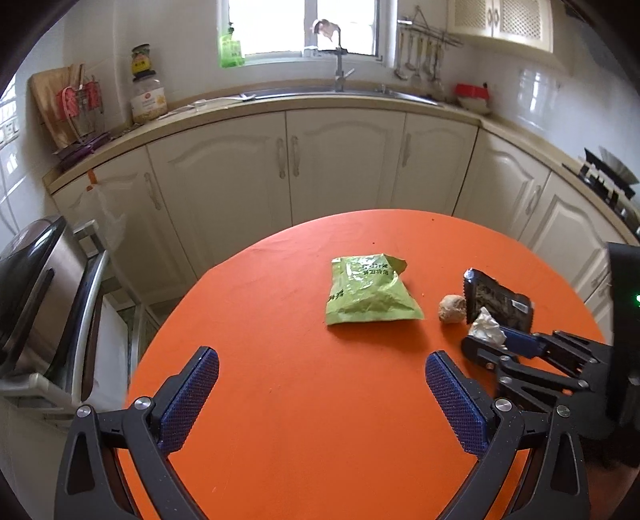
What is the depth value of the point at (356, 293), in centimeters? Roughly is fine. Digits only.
26
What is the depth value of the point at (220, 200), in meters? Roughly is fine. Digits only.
0.87
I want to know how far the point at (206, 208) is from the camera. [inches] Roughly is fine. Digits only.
34
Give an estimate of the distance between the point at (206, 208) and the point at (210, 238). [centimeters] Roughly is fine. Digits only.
15
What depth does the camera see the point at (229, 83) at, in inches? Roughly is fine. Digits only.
37
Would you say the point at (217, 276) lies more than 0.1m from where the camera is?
yes
